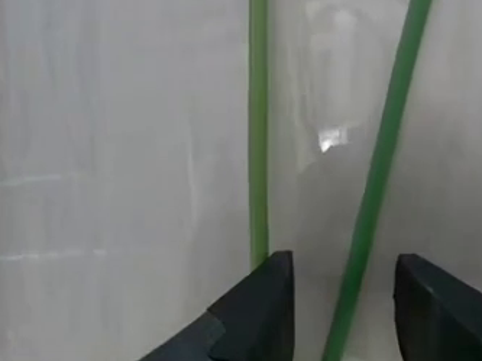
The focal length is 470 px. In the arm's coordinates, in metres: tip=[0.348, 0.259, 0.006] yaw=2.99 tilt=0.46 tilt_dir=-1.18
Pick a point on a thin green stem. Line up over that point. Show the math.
Thin green stem: pixel (375, 203)
Spot straight below the gripper: (343, 274)
Error right in the picture ~ 0.008 m
Error up in the picture ~ 0.016 m
Picture right, in the arm's axes = (cos(yaw), sin(yaw)) = (cos(2.99), sin(2.99)) = (-0.989, 0.151)
Picture up, in the arm's axes = (-sin(yaw), cos(yaw)) = (-0.151, -0.989)
Move = error right * picture right + error up * picture up = 0.008 * (-0.989, 0.151) + 0.016 * (-0.151, -0.989) = (-0.010, -0.015) m
Target = tip + move = (0.348, 0.259) + (-0.010, -0.015) = (0.338, 0.244) m
Length of the move = sqrt((-0.010)**2 + (-0.015)**2) = 0.018 m
Lined up before moving (within 0.02 m)? 0.018 < 0.02, so yes
